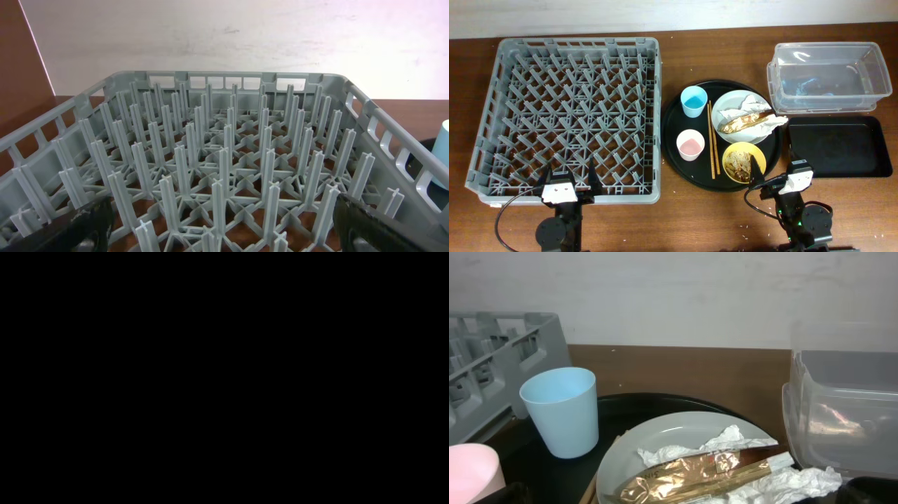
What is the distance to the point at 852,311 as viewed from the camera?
1.787ft

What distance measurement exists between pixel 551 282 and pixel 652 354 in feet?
0.80

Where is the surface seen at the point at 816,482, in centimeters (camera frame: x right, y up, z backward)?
(11.7, -8.5, -25.2)

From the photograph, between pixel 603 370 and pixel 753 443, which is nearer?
pixel 753 443

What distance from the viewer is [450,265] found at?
0.64 metres

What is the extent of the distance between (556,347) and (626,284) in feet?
0.60

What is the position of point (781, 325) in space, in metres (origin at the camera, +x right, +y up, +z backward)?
(0.200, 0.097, -0.581)

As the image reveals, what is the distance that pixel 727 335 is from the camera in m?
0.61

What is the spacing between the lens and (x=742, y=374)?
1.718ft

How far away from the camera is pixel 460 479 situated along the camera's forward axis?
253mm

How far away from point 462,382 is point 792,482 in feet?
1.17

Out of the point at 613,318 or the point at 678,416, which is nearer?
the point at 678,416

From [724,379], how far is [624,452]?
0.23 metres

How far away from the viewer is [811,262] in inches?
20.52

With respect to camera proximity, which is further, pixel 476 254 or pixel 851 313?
pixel 476 254

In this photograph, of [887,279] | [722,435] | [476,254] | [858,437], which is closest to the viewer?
[858,437]

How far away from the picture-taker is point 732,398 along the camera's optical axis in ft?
1.50

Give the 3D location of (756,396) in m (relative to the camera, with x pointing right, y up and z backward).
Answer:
(0.122, -0.027, -0.460)

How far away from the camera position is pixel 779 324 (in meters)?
0.58

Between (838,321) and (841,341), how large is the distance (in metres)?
0.05

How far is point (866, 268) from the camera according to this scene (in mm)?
509

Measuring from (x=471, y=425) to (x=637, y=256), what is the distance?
382 millimetres

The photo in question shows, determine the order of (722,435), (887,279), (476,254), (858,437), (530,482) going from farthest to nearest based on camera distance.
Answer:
(476,254), (887,279), (722,435), (530,482), (858,437)
